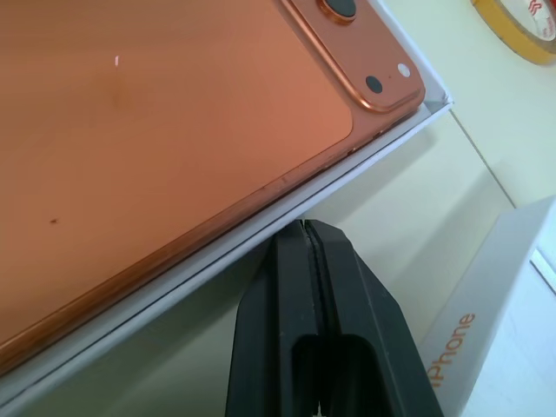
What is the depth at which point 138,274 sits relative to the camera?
0.066 metres

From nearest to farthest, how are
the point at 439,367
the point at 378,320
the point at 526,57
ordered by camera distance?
the point at 378,320
the point at 439,367
the point at 526,57

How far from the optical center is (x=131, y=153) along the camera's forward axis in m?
0.074

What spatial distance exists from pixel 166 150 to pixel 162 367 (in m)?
0.051

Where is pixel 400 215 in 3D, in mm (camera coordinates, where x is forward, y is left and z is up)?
(133, -49, -3)

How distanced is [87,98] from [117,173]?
2.0cm

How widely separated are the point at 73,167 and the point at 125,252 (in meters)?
0.021

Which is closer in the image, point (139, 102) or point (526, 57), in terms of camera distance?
point (139, 102)

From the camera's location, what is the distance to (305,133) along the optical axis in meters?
0.093

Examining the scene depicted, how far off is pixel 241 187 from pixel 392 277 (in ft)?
0.226

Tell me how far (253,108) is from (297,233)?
0.035 m

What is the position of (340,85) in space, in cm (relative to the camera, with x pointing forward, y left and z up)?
(10.8, -2.1, 3.9)

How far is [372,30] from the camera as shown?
12.5 cm

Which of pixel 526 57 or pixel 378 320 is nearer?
pixel 378 320

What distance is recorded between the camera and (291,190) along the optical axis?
8.9 cm

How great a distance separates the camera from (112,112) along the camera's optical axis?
76 millimetres

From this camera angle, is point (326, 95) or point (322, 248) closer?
point (322, 248)

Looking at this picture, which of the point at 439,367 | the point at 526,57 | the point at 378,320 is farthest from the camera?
the point at 526,57

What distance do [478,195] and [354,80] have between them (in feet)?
0.318

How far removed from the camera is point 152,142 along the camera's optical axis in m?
0.077

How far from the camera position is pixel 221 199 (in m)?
0.076

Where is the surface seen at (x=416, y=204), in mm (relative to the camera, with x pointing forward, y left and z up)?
(140, -59, 1)

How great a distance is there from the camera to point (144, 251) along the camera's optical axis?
0.067 m
